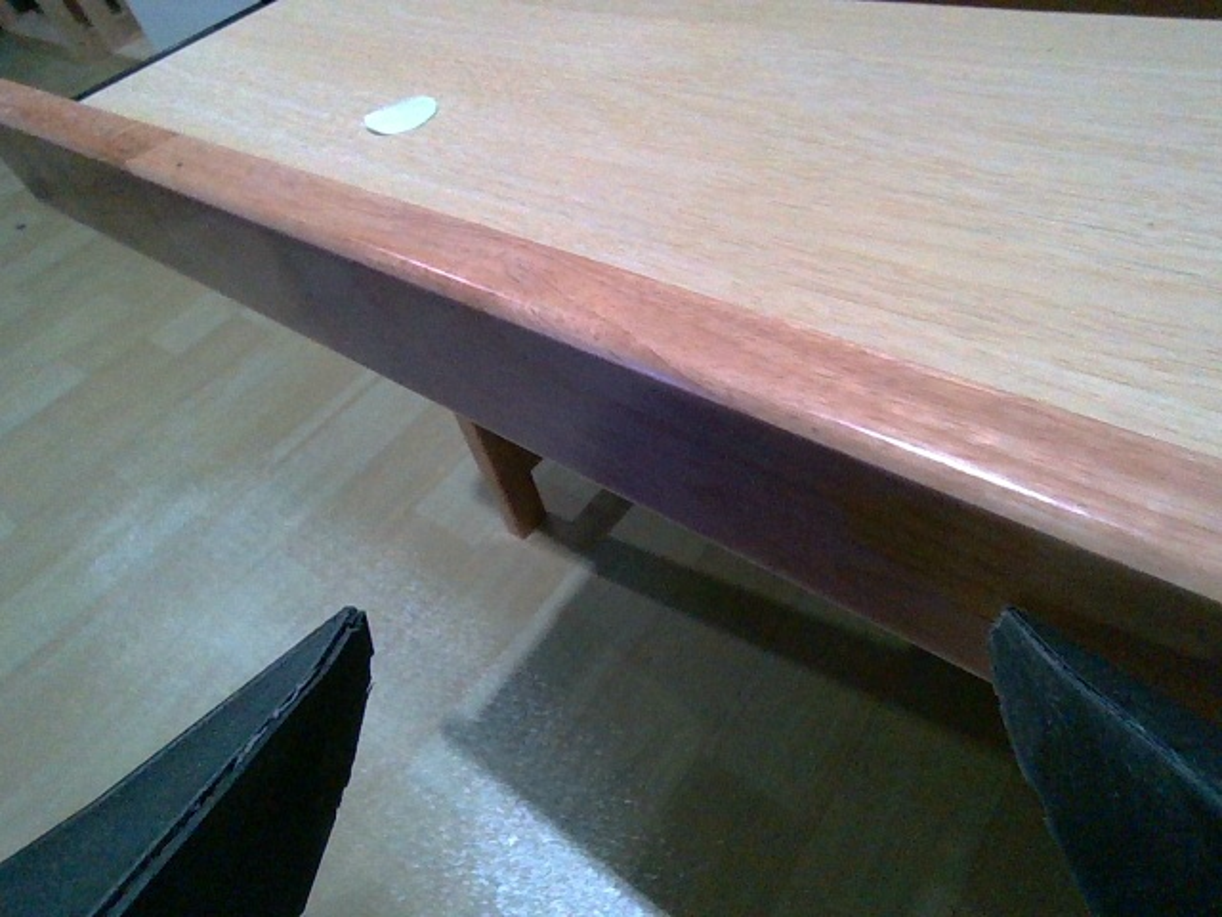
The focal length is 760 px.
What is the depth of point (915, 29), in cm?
23.1
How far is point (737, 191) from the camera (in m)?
0.189
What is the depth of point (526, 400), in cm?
16.1
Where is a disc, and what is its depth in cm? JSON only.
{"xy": [398, 115], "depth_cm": 25.4}
